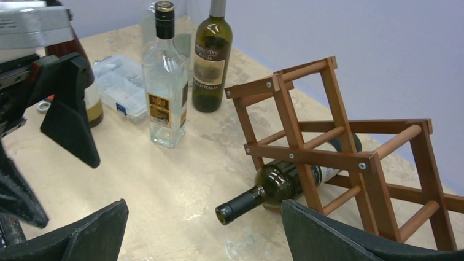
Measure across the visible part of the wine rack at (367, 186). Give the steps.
Actual size ≈ 31.4 cm
Edge pixels: (246, 83), (448, 214)
Size in the image = √((448 − 246)² + (214 − 83)²) = 241 px
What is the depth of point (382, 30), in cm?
54.8
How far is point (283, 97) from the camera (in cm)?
35.9
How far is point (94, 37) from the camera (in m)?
0.829
